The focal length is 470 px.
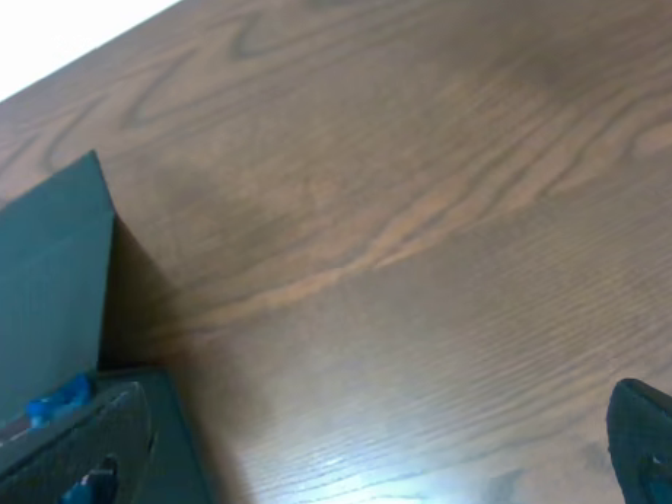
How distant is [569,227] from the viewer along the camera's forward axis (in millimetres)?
353

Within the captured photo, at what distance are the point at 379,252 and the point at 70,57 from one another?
1.390 ft

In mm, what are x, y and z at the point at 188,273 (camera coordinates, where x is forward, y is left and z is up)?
(453, 136, -20)

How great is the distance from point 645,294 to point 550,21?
23.7cm

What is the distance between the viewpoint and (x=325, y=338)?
1.315ft

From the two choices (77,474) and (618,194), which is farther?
(618,194)

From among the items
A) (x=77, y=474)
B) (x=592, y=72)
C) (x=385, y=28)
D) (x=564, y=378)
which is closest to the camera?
(x=77, y=474)

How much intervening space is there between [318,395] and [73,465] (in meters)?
0.33

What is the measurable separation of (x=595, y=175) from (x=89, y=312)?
417 mm

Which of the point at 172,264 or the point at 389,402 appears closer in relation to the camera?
the point at 389,402

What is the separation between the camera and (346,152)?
0.42 meters

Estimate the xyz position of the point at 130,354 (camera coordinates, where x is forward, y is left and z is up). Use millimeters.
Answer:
(458, 191, -96)

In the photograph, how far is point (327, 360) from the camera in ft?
1.30

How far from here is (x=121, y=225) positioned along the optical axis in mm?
485

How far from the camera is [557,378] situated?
339mm

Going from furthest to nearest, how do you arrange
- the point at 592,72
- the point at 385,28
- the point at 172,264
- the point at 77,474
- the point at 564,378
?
1. the point at 172,264
2. the point at 385,28
3. the point at 592,72
4. the point at 564,378
5. the point at 77,474

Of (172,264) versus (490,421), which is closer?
(490,421)

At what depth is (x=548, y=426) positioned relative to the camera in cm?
33.6

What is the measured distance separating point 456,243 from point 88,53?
0.46 m

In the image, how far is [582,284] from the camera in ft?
1.13

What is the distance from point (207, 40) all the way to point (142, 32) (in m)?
0.08

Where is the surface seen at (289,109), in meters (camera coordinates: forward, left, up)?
(0.446, 0.043, 0.133)

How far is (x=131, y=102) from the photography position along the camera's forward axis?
50.6cm
